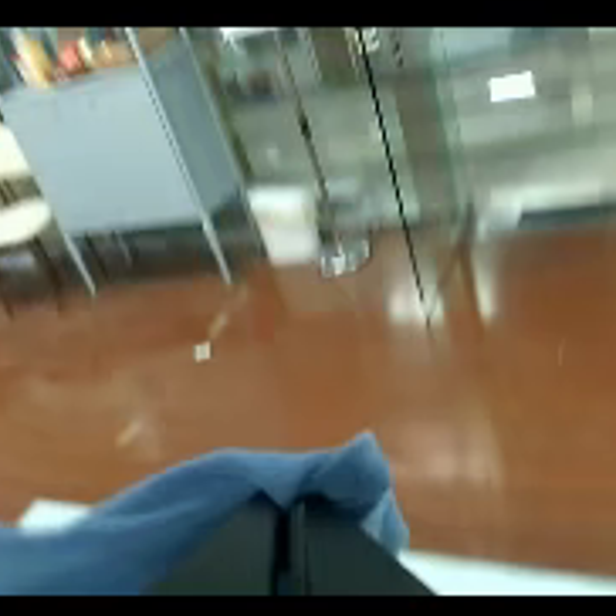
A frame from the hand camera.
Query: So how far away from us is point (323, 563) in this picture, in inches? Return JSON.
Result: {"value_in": 5.7}
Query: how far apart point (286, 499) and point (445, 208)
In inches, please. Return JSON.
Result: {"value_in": 154.7}
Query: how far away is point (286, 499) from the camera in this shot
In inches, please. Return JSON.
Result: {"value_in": 7.1}
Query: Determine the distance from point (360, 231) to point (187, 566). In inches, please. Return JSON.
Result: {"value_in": 164.3}
